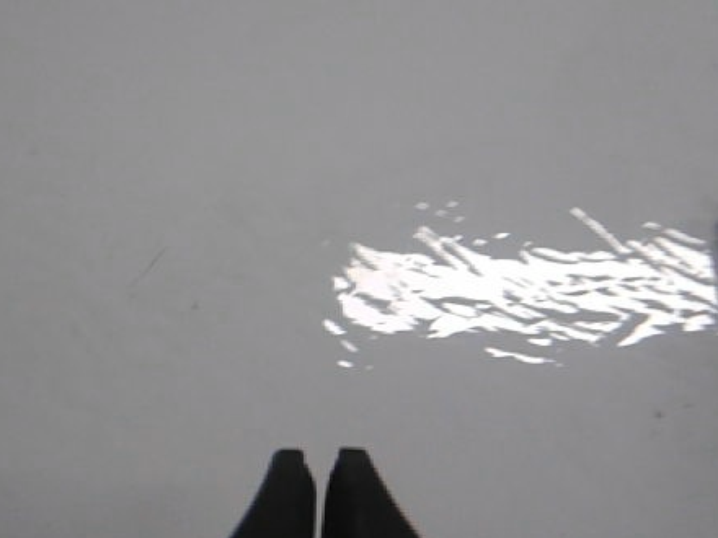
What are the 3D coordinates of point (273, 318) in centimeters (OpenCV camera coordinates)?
(-2.6, 1.5, 24.5)

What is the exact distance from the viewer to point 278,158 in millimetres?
270

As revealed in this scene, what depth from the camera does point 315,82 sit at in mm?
285

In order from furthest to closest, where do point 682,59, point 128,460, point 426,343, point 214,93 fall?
point 682,59, point 214,93, point 426,343, point 128,460

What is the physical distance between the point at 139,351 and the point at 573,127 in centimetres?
16.5

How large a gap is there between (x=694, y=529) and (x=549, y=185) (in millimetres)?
113

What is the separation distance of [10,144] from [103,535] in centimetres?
13.2

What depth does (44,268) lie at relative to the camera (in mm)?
246

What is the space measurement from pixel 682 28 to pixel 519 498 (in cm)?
18.9

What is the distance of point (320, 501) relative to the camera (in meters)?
0.169

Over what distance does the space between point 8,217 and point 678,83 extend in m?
0.234

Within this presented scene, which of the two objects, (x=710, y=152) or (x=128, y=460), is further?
(x=710, y=152)

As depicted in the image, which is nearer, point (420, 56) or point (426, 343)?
point (426, 343)

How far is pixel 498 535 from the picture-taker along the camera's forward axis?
0.222 meters

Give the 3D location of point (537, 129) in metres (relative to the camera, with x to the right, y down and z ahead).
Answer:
(0.062, -0.048, 0.283)

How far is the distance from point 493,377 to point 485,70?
11.5cm

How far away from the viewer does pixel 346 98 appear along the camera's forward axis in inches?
11.13

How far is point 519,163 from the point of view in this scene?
0.276 m

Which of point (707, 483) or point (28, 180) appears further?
point (28, 180)

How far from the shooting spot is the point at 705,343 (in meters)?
0.251

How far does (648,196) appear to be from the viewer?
0.274 meters

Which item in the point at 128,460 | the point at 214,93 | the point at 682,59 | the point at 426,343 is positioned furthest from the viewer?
the point at 682,59

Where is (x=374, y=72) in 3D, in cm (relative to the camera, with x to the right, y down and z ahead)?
(0.5, -7.0, 28.8)
